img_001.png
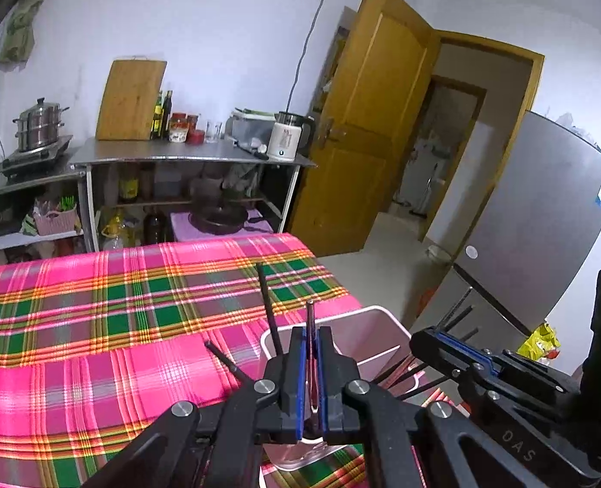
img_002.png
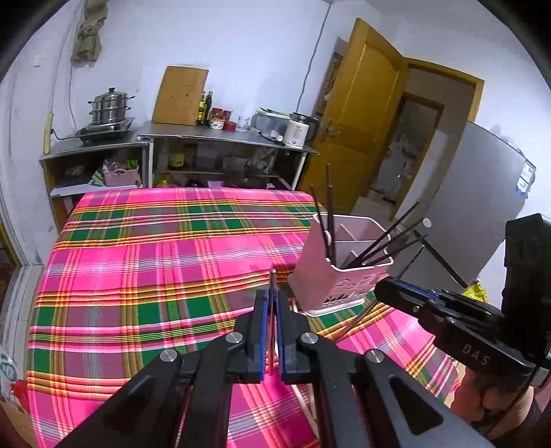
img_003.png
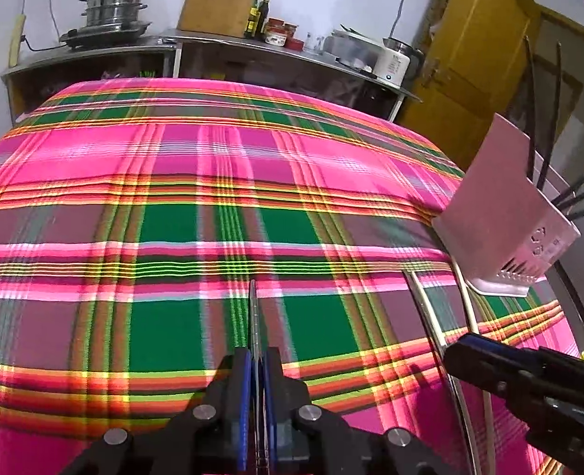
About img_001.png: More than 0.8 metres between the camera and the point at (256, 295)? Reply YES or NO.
NO

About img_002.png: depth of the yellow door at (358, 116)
approximately 1.44 metres

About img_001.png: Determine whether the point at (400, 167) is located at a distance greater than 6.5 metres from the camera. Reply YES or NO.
NO

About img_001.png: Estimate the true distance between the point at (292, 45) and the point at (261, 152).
approximately 0.79 metres

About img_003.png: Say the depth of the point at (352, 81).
approximately 1.43 metres

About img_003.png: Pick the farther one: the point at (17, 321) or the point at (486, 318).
the point at (486, 318)

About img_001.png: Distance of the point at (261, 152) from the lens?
approximately 1.29 metres

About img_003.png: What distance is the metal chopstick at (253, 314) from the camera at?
approximately 0.14 metres

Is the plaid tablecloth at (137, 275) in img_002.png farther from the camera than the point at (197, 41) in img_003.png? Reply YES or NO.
NO

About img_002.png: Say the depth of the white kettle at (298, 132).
approximately 1.26 metres

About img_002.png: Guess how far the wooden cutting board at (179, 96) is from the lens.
approximately 1.11 metres

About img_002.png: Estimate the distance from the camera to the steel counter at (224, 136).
approximately 1.15 metres

